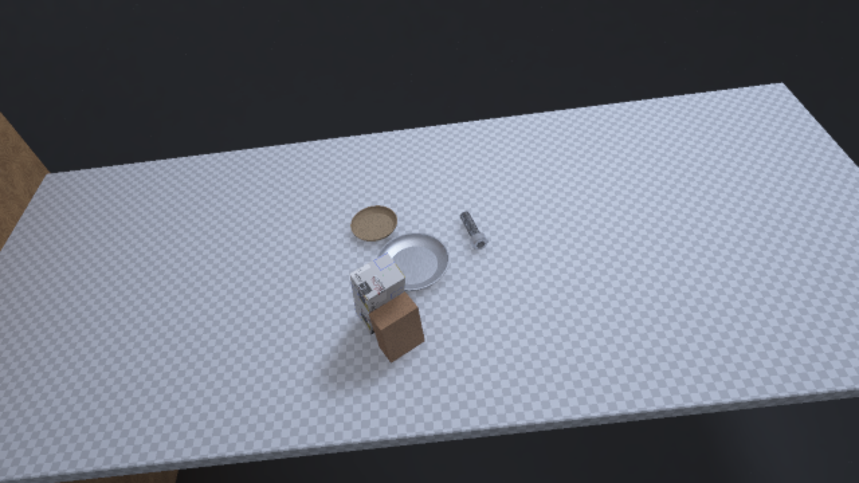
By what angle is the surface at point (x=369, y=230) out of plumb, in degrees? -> 89
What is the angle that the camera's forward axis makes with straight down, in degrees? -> 42
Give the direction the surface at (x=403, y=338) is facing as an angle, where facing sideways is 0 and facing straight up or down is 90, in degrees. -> 0
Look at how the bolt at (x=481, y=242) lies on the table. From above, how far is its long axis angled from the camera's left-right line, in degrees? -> 71
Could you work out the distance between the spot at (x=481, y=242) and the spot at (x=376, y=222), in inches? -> 8.5
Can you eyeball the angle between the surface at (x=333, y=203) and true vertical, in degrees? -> 90
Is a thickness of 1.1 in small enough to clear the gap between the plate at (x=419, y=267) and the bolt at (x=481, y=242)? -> Yes.
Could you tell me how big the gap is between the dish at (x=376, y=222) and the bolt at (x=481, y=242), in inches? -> 4.8
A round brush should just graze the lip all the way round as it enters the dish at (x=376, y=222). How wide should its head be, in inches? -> 3.5
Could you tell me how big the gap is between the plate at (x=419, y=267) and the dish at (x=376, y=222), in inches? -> 0.6
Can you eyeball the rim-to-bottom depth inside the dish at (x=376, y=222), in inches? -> 0.5
